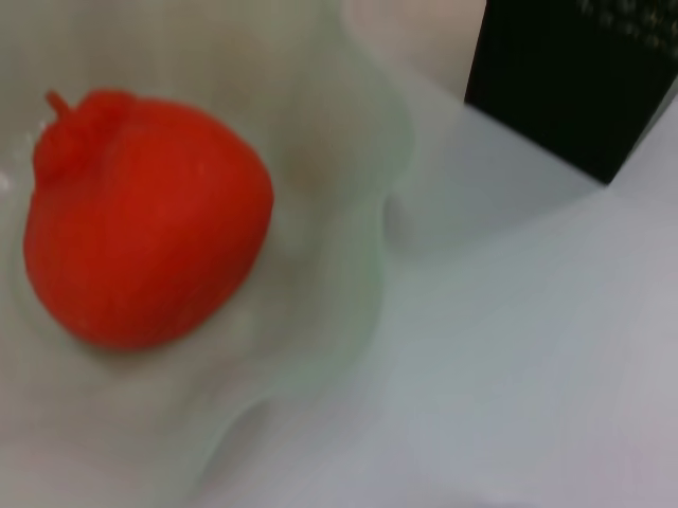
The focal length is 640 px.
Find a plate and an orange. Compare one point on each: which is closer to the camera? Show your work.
Plate: pixel (350, 297), depth ≈ 25.6 cm
Orange: pixel (143, 217), depth ≈ 19.9 cm
Depths: 19.9 < 25.6
Closer to the camera: orange
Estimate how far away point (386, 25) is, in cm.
32.6
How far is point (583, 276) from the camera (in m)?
0.258
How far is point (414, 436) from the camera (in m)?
0.232
